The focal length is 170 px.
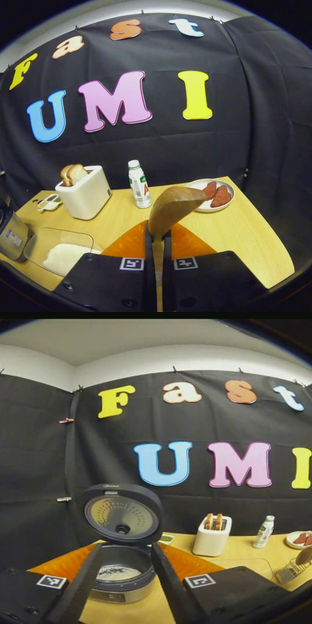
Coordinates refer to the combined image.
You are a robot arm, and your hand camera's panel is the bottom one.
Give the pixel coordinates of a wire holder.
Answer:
[288, 573]

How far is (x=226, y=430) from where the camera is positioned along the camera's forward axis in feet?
2.83

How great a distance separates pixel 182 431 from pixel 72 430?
826 millimetres

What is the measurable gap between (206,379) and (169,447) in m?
0.58

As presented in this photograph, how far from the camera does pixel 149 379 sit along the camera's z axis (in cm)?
97.0

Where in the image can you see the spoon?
(307, 554)

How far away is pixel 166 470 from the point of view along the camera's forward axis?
37.31 inches

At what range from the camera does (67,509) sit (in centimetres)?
111.7

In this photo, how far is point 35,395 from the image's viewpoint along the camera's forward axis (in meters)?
0.83

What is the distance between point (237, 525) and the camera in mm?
834

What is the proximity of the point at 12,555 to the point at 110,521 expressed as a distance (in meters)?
0.89

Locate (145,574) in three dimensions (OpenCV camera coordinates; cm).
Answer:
(-1.2, 29.1, 32.1)

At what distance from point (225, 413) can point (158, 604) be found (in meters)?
1.02

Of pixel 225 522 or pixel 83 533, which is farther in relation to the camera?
pixel 83 533

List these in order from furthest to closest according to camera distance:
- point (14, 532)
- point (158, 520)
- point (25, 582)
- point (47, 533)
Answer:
1. point (47, 533)
2. point (14, 532)
3. point (158, 520)
4. point (25, 582)

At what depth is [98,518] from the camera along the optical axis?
0.45 meters

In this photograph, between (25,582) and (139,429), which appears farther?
(139,429)

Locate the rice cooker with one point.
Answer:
(120,580)

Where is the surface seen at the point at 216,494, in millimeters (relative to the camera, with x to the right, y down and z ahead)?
(349, 167, 889)

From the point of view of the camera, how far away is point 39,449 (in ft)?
2.99
